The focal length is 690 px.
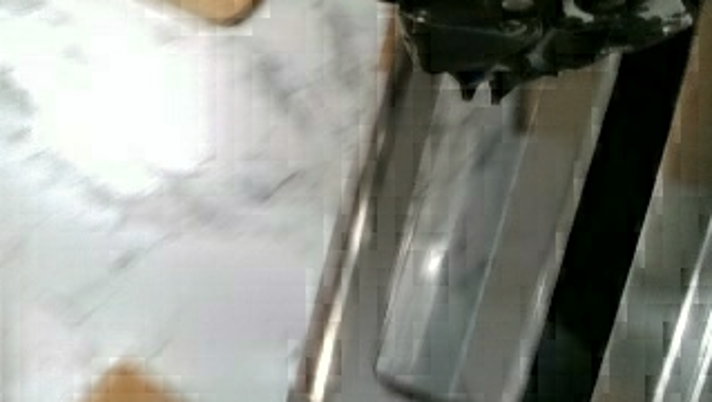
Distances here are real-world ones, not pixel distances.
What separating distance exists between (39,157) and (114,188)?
4.0 cm

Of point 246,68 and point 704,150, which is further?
point 246,68

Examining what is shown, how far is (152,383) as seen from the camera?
0.37 m

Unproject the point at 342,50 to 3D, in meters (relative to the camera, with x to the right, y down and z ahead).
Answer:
(-0.007, -0.084, 0.387)

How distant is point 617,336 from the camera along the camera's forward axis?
21.2cm

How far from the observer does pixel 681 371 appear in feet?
0.67

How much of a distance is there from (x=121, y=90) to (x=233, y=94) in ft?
0.19

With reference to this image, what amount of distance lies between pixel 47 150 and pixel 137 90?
0.06m

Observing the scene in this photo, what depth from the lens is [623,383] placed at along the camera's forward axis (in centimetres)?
20.8

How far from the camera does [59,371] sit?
37.0 cm

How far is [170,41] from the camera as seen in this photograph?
36.7cm

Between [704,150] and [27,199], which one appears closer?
[704,150]

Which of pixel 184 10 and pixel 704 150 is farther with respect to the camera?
pixel 184 10

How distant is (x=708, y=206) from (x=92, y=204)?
0.29m

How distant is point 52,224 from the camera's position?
1.190 feet

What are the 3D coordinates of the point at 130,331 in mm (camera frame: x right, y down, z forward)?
(-122, 71, 374)

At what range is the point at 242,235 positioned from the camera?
15.01 inches
